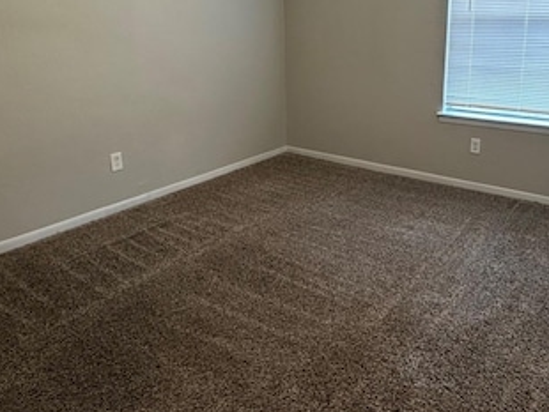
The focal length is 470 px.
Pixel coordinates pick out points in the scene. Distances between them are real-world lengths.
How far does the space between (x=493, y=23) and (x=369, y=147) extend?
1.44 metres

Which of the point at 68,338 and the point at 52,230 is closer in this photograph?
the point at 68,338

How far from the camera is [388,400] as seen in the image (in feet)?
5.68

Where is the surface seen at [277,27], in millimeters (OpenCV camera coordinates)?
(32, -1632, 4074)

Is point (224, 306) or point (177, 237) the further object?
point (177, 237)

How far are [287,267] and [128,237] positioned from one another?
1.05 m

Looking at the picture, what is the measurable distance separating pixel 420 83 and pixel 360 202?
106 centimetres

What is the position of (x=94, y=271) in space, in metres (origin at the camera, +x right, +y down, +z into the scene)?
(-0.91, 0.31, 2.67)

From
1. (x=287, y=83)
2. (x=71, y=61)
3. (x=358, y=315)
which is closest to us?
(x=358, y=315)

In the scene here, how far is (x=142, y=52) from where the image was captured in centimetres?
321

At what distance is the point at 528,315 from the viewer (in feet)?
6.79

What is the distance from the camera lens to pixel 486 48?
120 inches

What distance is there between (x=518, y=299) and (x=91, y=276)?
2.10 m

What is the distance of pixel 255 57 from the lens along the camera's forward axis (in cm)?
399

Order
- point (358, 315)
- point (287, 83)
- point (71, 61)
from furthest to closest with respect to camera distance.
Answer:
point (287, 83) → point (71, 61) → point (358, 315)

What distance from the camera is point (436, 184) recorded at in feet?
11.7

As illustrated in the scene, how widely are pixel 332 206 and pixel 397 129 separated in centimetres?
96

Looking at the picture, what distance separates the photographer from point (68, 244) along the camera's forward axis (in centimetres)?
297

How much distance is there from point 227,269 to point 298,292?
0.44m

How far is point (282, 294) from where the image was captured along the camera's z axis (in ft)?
7.71

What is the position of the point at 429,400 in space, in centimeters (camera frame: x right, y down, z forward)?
(55, 66, 171)

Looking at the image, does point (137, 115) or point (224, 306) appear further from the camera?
point (137, 115)

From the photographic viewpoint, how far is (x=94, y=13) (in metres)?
2.90
